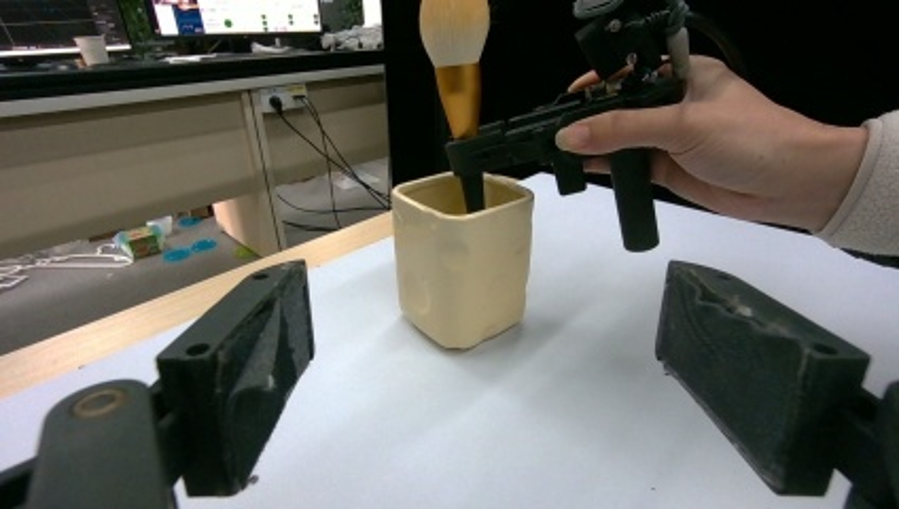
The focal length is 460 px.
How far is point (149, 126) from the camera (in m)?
1.320
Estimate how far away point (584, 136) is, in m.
0.254
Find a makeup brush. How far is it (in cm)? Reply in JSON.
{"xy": [456, 73], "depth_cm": 29.0}
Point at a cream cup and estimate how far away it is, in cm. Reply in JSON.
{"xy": [463, 259], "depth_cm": 30.0}
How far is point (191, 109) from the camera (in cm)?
137.9
